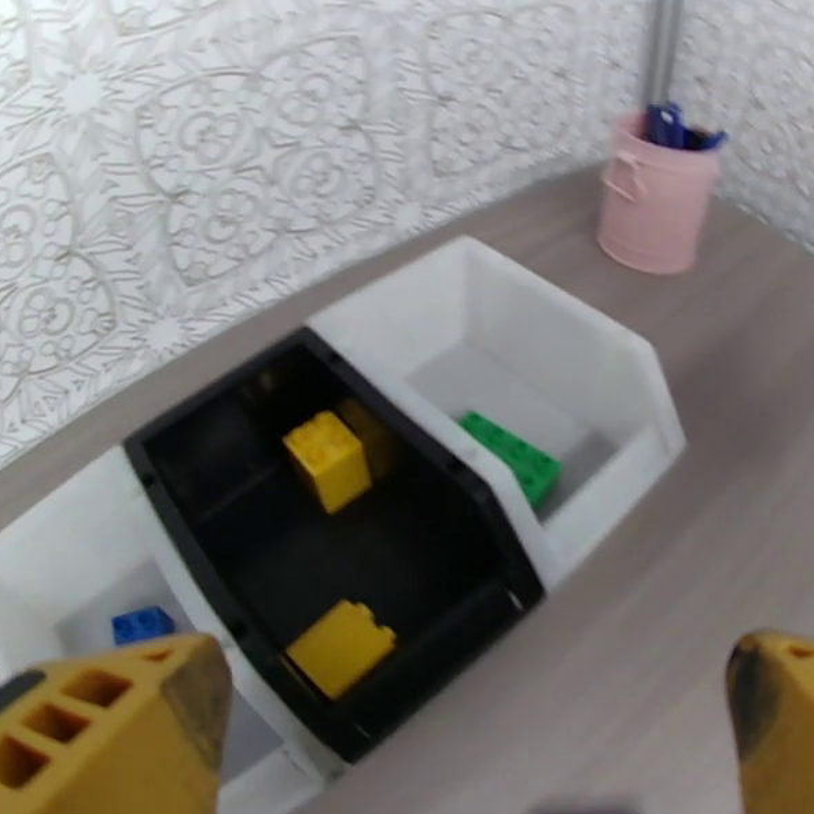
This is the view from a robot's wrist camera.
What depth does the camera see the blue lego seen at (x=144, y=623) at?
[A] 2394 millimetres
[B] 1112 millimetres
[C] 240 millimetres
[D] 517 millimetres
[C]
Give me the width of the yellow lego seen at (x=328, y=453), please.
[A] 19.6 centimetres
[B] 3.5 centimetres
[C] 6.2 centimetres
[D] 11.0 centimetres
[B]
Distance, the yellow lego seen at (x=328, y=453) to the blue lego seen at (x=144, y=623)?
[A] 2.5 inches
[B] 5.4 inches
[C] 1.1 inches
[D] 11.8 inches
[B]
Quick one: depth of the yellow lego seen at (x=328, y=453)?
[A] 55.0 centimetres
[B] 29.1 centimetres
[B]
